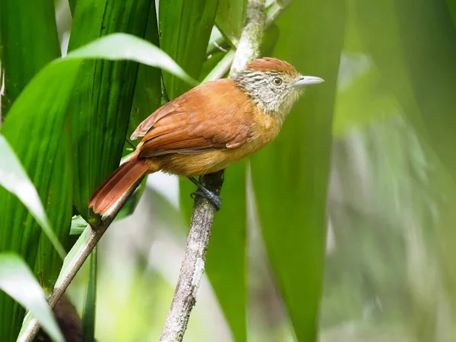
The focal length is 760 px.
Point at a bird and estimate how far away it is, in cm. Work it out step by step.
Location: (209, 128)
Edges: (88, 203), (318, 77)
Apparent span = sqrt((318 - 88)^2 + (203 - 77)^2) = 262 px
Physical span ≈ 14.5 cm
Depth = focal length * physical span / apparent span = 760 * 14.5 / 262 = 42.1 cm
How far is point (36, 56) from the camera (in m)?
0.339
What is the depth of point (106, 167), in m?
0.344
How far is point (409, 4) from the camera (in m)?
0.317
